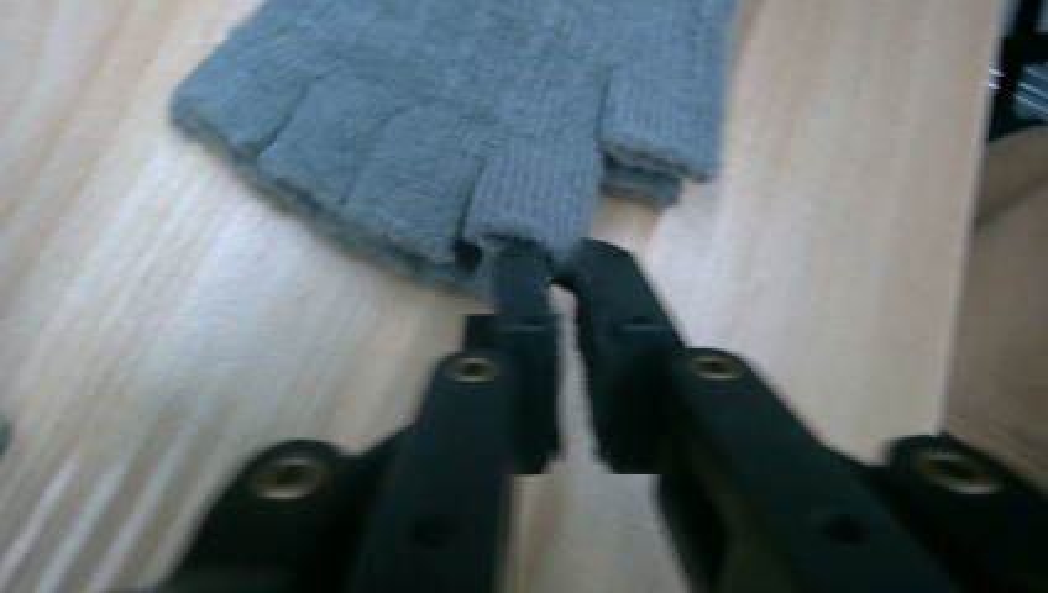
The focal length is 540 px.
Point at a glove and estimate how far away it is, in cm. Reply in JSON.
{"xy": [433, 119], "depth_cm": 11.2}
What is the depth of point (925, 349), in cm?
13.5
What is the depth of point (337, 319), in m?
0.12
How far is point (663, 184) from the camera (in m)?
0.12
